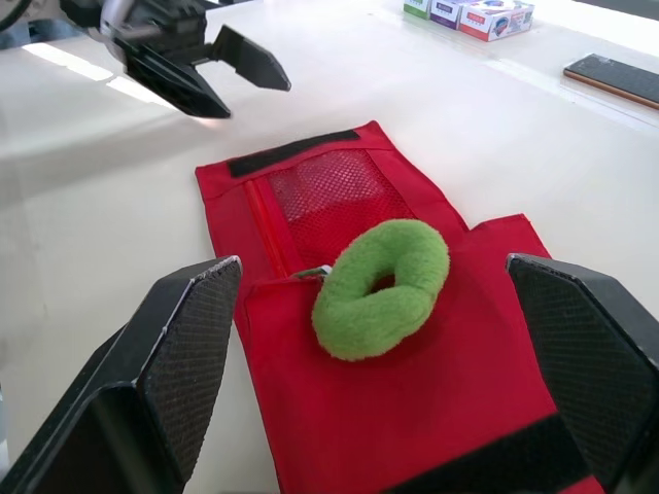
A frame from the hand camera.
Need the farther of the point at (x=592, y=83) and the black strip at pixel (x=293, y=150) from the camera.

point at (x=592, y=83)

What is the depth value of the point at (x=322, y=333), in centimeters? Digits only.

18.9

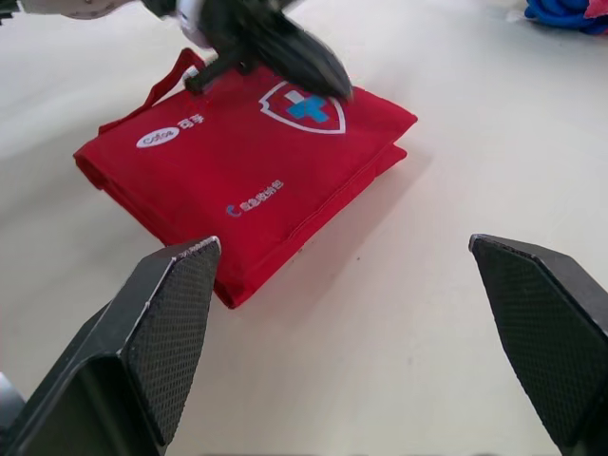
Need the farther of the point at (x=288, y=109) and the pouch at pixel (x=237, y=180) from the camera.

point at (x=288, y=109)

What is the depth value of the point at (x=139, y=370), in centimeters? Digits only.

6.0

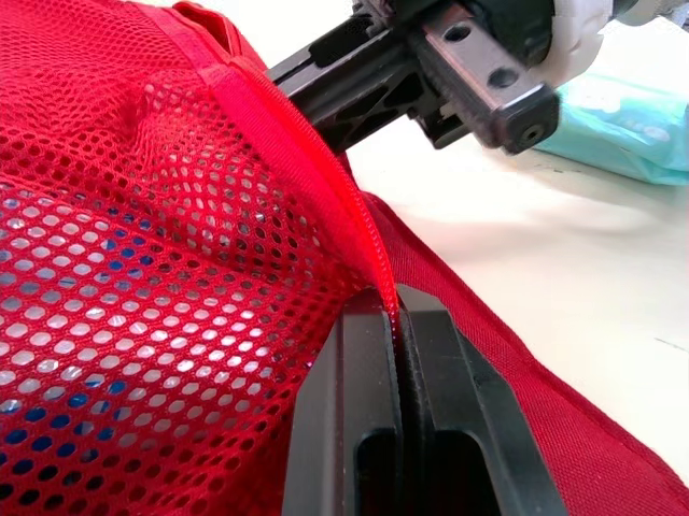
Need the farther of the teal packet at pixel (x=619, y=113) and the point at (x=17, y=132) from the camera.

teal packet at pixel (x=619, y=113)

What is the depth value of the point at (x=114, y=100), in centimeters? Digits only.

11.6

